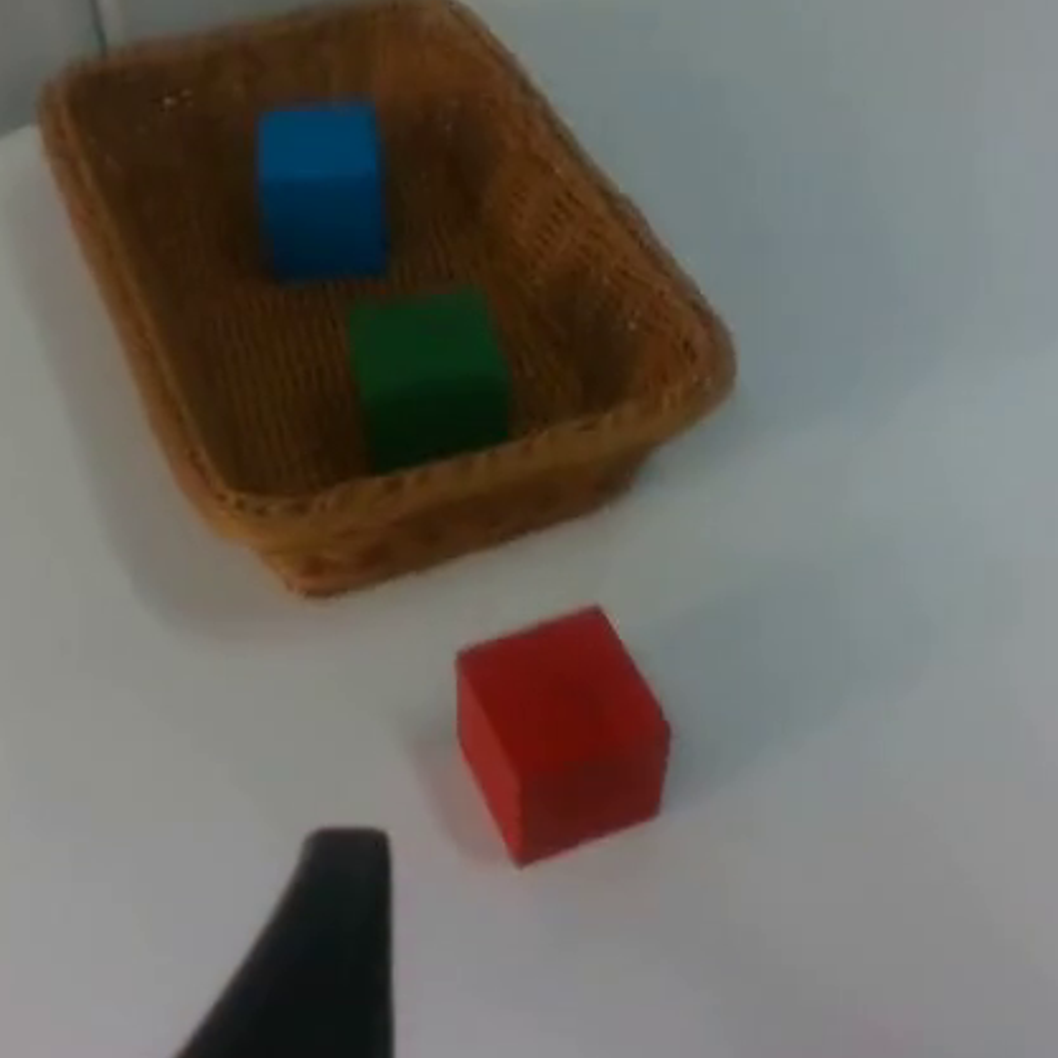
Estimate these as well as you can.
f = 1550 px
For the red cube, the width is 2.5 in.
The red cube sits 17.7 in from the camera.
